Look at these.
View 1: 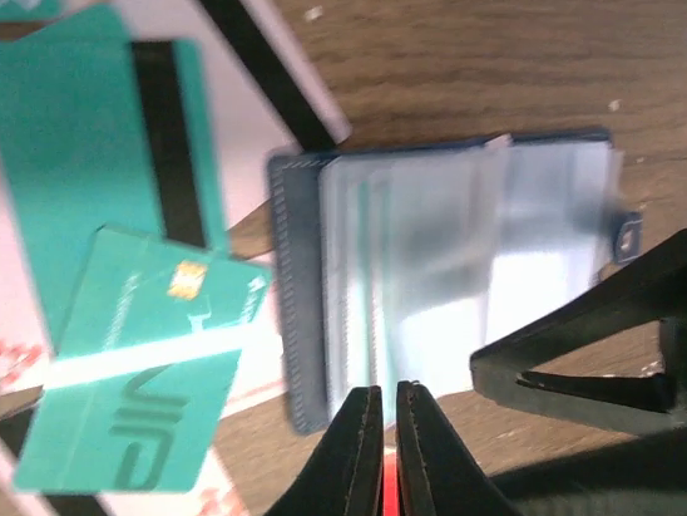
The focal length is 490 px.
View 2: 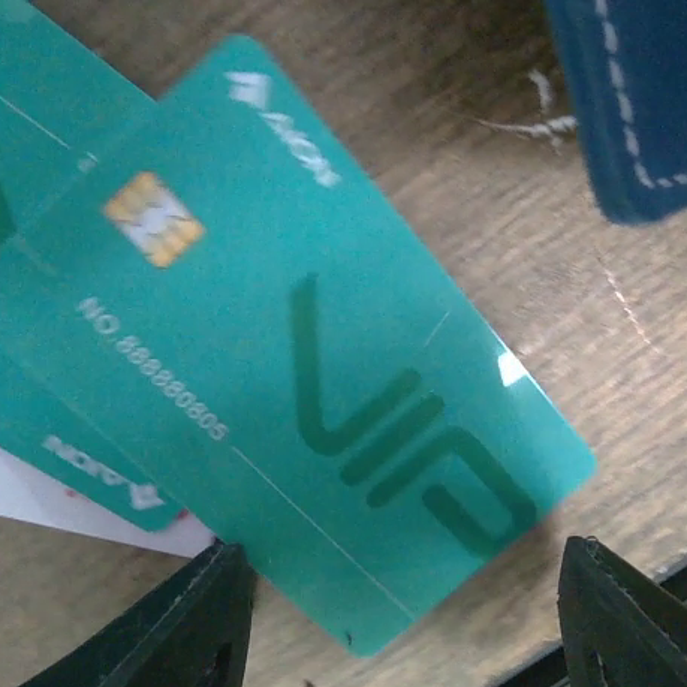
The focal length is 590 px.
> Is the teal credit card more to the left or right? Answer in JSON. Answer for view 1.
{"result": "left"}
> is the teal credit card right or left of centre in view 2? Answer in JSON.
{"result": "left"}
